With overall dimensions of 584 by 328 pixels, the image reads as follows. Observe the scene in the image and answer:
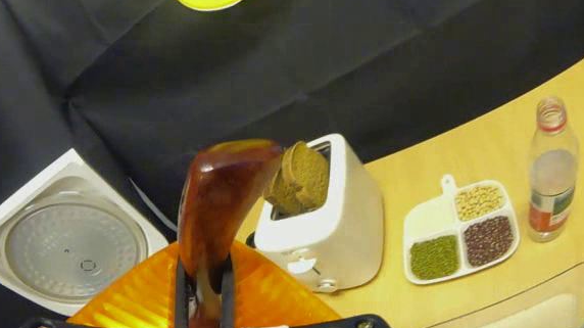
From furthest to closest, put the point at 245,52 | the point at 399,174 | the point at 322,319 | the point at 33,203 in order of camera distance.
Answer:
the point at 245,52
the point at 399,174
the point at 33,203
the point at 322,319

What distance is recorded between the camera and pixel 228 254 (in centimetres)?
12.1

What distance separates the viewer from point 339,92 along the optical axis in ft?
2.407

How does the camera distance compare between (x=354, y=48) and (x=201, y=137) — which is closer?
(x=354, y=48)

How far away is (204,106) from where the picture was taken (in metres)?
0.806

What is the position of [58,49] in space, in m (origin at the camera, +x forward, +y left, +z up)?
(0.751, 0.689, 0.373)

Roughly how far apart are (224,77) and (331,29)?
0.287m

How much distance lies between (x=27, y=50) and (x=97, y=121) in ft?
1.259

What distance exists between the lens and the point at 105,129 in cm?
89.7

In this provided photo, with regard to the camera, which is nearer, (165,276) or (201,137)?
(165,276)

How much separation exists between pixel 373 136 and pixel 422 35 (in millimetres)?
293

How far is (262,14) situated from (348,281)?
60.2cm

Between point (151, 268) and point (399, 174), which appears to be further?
point (399, 174)

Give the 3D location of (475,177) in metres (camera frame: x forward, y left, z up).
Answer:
(0.496, -0.314, -0.042)

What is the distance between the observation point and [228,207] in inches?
3.74

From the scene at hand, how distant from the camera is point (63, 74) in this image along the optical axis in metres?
0.802

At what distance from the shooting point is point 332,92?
29.00 inches

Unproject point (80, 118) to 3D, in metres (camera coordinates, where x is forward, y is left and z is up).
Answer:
(0.903, 0.680, 0.150)

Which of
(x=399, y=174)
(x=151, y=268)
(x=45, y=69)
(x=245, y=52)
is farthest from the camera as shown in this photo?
(x=45, y=69)

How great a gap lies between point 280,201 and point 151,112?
571 millimetres

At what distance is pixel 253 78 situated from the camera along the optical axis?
743mm

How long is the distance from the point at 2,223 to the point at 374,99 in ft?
2.427

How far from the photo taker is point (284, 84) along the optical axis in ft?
2.435
